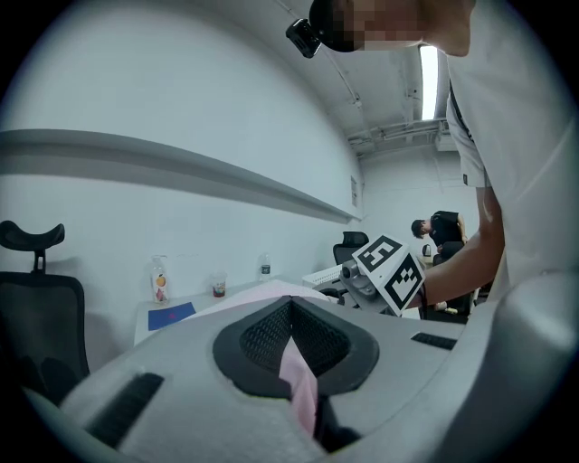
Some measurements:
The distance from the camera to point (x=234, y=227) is 0.843 m.
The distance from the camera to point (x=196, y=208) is 0.665 m.
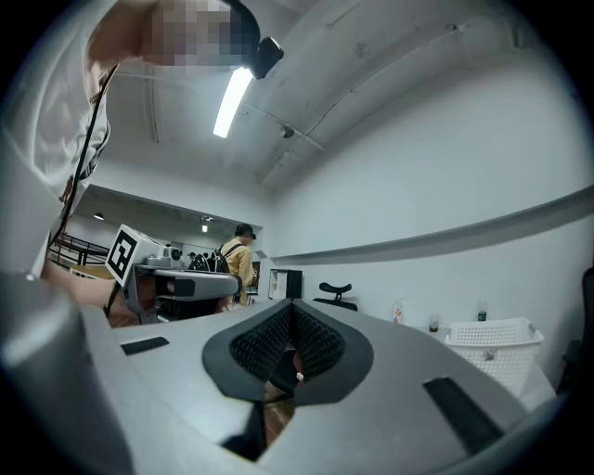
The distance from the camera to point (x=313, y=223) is 1.928 m.
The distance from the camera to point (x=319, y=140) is 1.895 m.
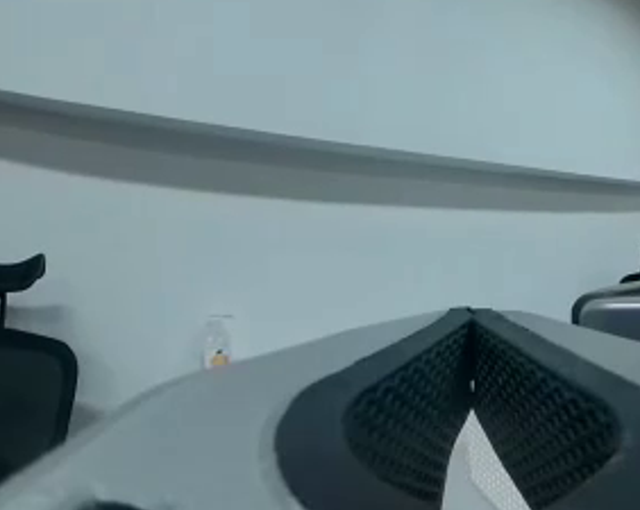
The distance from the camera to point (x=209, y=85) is 0.873 m.
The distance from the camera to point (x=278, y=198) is 1.068 m.
